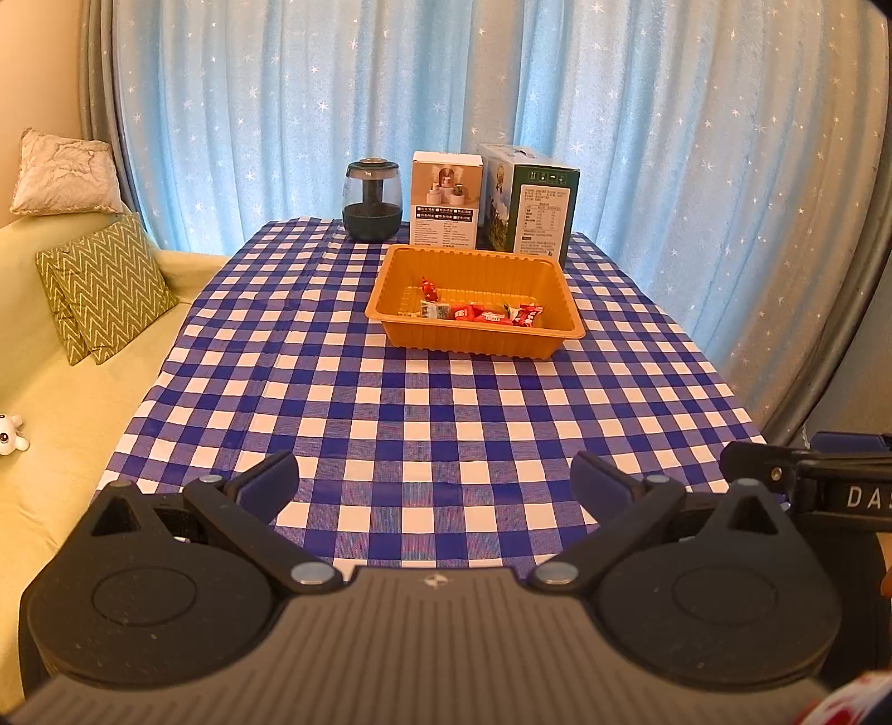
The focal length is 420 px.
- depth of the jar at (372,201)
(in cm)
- 83.5 cm
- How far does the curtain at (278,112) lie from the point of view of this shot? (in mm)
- 999 mm
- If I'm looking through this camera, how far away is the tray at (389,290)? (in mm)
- 591 mm
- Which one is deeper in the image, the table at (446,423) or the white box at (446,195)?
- the white box
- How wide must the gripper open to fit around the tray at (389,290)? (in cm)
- 27.8 cm
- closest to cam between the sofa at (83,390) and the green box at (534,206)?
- the green box
